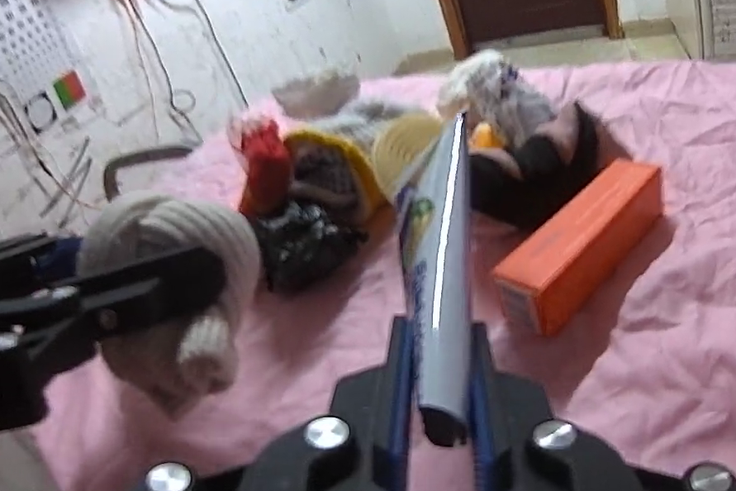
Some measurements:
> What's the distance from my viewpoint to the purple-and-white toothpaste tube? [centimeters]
Approx. 11.8cm
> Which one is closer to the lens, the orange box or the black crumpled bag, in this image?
The orange box
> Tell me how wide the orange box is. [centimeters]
Approx. 3.3cm
